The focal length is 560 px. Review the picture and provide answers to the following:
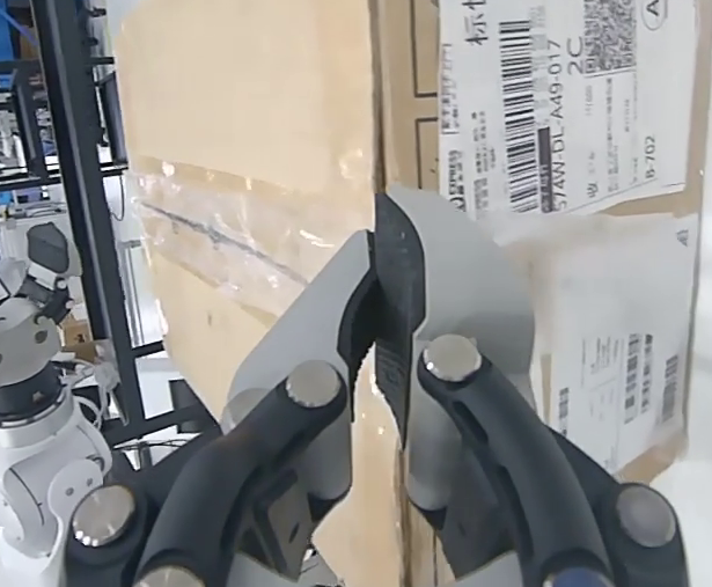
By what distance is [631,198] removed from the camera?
192 mm

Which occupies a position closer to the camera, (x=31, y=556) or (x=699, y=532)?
(x=699, y=532)

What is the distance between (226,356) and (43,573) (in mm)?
396

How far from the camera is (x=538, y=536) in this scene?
6.5cm

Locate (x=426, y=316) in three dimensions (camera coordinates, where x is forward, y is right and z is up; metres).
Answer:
(0.091, 0.011, -0.004)

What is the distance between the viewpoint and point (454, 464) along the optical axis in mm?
87

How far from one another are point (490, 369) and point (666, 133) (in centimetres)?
16.2

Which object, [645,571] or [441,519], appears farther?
[441,519]

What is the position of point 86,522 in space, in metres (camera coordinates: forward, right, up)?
(0.075, -0.032, -0.027)

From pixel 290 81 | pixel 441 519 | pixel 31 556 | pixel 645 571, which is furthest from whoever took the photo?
pixel 31 556

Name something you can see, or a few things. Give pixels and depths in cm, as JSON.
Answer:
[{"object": "white shipping label", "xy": [556, 92], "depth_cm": 15.7}]

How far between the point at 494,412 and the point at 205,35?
0.614 ft

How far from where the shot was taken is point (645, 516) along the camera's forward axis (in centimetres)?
6.9

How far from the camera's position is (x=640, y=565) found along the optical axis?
66 mm

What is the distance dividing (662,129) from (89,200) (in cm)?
79.1

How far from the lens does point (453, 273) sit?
0.310 ft

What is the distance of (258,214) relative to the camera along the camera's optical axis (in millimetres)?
198

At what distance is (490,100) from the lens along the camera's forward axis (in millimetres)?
145
